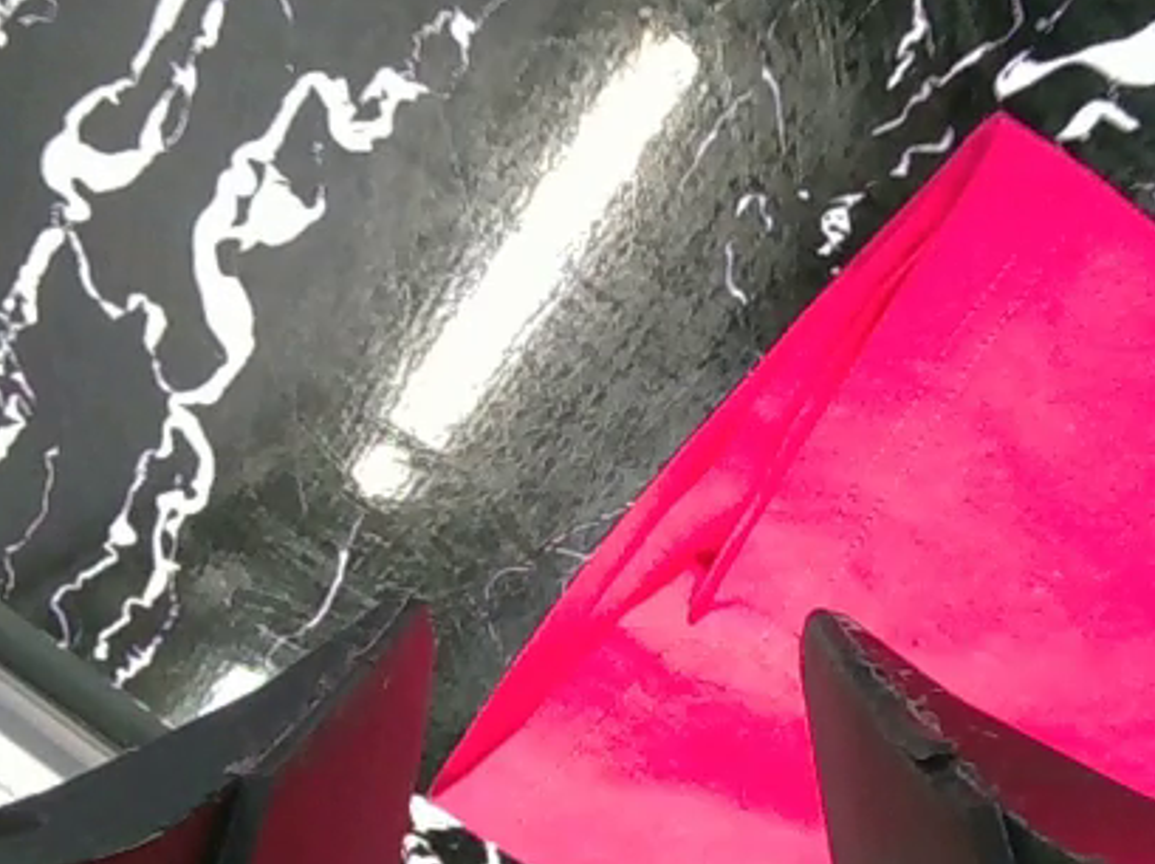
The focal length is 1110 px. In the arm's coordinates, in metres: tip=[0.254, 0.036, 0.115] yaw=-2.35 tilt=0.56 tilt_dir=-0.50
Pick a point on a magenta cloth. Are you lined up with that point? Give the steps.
Magenta cloth: pixel (1034, 450)
Where the gripper would land: (700, 440)
Offset right in the picture ≈ 0.071 m
Offset up in the picture ≈ 0.003 m
Picture right, in the arm's axes = (cos(yaw), sin(yaw)) = (cos(-2.35), sin(-2.35)) = (-0.703, -0.711)
Picture up, in the arm's axes = (-sin(yaw), cos(yaw)) = (0.711, -0.703)
Move = offset right × picture right + offset up × picture up = 0.071 × (-0.703, -0.711) + 0.003 × (0.711, -0.703) = (-0.048, -0.053) m
New position = tip + move = (0.254, 0.036) + (-0.048, -0.053) = (0.206, -0.017) m
Distance to move = √((-0.048)² + (-0.053)²) = 0.072 m
Lined up (within 0.02 m)? 0.072 ≥ 0.02, so no
